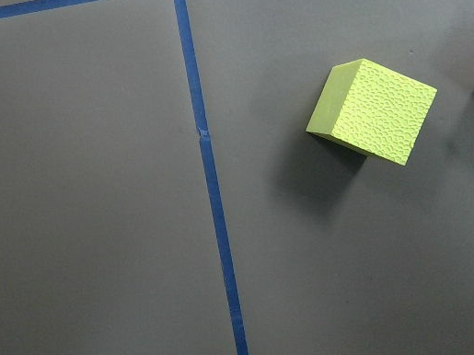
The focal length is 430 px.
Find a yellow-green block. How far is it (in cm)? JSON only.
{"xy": [373, 108], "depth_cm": 31.1}
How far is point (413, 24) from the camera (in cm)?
36.9
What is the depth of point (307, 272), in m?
0.378
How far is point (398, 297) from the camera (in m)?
0.379
